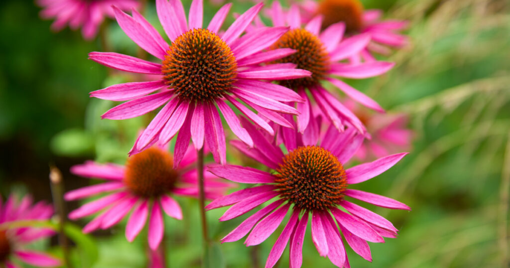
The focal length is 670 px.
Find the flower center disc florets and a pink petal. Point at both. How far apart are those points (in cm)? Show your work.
Flower center disc florets: at (199, 66), depth: about 33.1 cm
Pink petal: at (125, 63), depth: about 31.4 cm
Gap in the image plane: about 3.3 cm
Depth gap = 33.1 - 31.4 = 1.7 cm
Distance = sqrt(gap in the image plane^2 + depth gap^2) = sqrt(3.3^2 + 1.7^2) = 3.7 cm
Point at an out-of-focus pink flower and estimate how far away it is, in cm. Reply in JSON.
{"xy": [141, 192], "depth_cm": 38.2}
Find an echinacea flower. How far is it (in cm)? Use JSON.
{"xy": [307, 196], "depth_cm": 32.5}
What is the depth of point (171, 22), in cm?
34.2
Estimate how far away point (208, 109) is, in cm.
32.0
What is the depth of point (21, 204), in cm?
46.6
